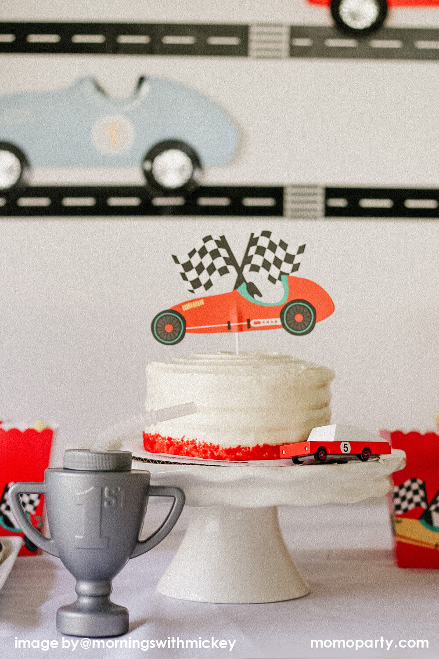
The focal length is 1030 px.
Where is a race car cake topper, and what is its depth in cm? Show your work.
Location: (244, 291)
Edges: (155, 316), (318, 284)
Size in the image = √((318 − 155)² + (316 − 284)²) = 166 px
True size ≈ 16.2 cm
Distance from the camera = focal length × true size / size in the image = 1030 × 16.2 / 166 = 100.5 cm
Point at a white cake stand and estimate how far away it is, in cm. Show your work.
Location: (250, 524)
Edges: (158, 584), (403, 451)
Size in the image = √((403 − 158)² + (584 − 451)²) = 279 px
True size ≈ 24.0 cm
Distance from the camera = focal length × true size / size in the image = 1030 × 24.0 / 279 = 88.6 cm
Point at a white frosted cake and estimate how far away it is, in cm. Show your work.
Location: (237, 404)
Edges: (147, 408), (330, 396)
Size in the image = √((330 − 147)² + (408 − 396)²) = 183 px
True size ≈ 16.0 cm
Distance from the camera = focal length × true size / size in the image = 1030 × 16.0 / 183 = 90.1 cm
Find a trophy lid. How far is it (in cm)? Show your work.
Location: (97, 460)
Edges: (64, 459), (130, 461)
Size in the image = √((130 − 64)² + (461 − 459)²) = 66 px
True size ≈ 5.1 cm
Distance from the camera = focal length × true size / size in the image = 1030 × 5.1 / 66 = 79.6 cm
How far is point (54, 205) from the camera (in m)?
1.223
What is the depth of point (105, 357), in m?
1.219
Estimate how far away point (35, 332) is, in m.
1.217
